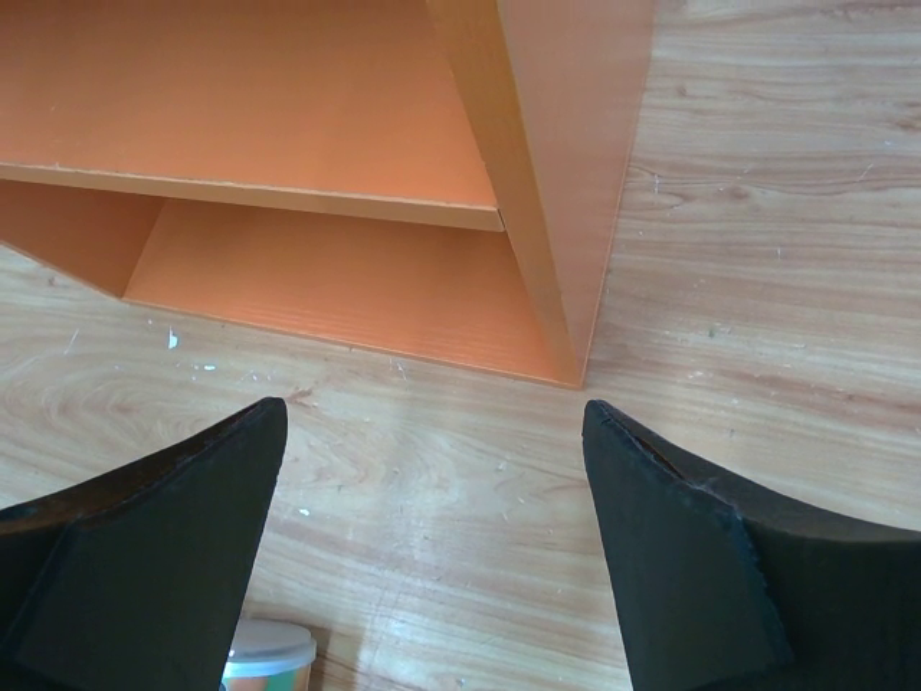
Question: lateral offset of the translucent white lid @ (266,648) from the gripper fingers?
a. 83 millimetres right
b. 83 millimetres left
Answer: b

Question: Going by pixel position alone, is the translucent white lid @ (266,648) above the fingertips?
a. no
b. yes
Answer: a

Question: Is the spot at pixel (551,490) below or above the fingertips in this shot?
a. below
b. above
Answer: a

